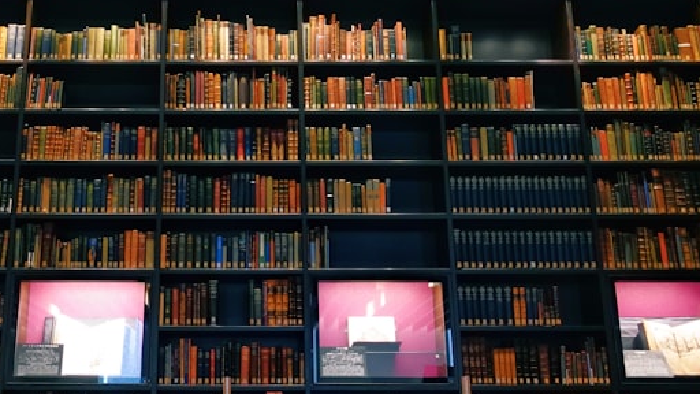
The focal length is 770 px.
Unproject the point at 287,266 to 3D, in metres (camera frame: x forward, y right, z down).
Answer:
(5.07, -0.42, 0.45)

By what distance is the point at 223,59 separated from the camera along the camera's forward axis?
17.7ft

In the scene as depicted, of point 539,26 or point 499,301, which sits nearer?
point 499,301

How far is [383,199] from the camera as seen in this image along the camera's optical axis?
5.34 m

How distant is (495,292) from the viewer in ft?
17.3

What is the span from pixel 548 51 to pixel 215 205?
2879 mm

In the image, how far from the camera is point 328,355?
4991mm

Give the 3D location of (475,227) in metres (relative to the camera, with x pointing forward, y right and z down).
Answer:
(5.41, 0.82, 0.21)

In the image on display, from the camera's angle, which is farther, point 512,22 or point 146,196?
point 512,22

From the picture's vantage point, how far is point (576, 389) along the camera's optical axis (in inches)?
204

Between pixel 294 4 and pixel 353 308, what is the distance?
2291mm

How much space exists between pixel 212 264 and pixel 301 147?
3.28 ft

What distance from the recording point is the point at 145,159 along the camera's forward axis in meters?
5.14

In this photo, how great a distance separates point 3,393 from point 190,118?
7.28 feet

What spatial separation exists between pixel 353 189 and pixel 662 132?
7.22 feet

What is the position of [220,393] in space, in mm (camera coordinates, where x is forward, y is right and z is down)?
(4874, -829, 1251)

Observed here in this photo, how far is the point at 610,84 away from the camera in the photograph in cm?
577

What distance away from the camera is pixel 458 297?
5.22m

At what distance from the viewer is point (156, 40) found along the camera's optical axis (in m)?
5.45

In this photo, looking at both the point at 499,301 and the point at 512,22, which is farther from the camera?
the point at 512,22

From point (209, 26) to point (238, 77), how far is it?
434 millimetres
